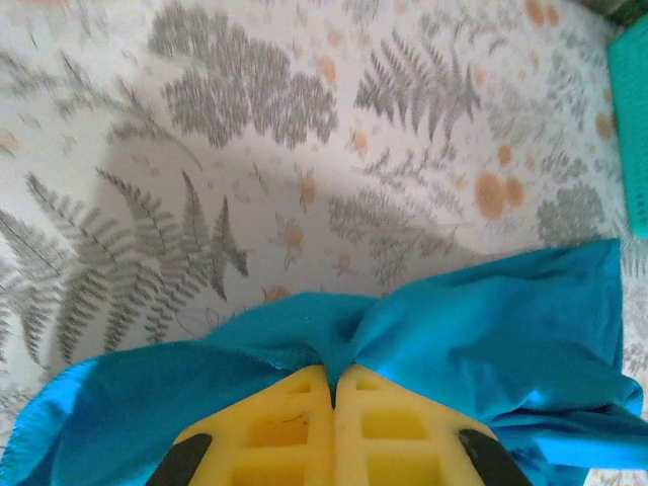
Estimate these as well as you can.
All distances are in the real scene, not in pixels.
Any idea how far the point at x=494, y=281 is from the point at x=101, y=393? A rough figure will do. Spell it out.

three hundred seven millimetres

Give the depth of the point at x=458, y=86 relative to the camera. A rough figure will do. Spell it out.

three hundred seventy-one millimetres

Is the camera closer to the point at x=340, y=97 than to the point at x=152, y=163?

no

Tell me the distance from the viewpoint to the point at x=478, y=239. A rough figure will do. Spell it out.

three hundred fifty-eight millimetres

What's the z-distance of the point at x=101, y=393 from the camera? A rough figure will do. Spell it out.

one hundred eighty millimetres

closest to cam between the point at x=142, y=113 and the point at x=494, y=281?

the point at x=142, y=113

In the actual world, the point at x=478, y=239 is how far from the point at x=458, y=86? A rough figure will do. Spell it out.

one hundred forty-six millimetres

